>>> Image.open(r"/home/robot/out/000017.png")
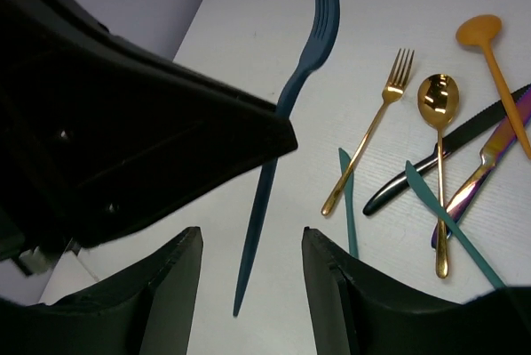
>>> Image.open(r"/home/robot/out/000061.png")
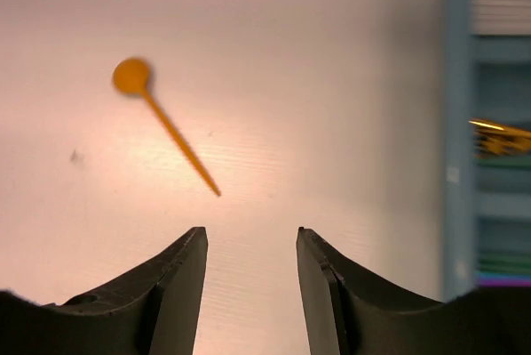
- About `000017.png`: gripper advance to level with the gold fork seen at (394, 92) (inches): 11
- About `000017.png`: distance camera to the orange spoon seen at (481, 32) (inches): 14
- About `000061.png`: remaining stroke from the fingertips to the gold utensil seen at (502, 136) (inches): 6
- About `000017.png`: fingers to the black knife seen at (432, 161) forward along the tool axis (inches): 7
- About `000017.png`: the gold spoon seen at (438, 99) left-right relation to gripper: right
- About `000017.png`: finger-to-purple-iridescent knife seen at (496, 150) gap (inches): 12
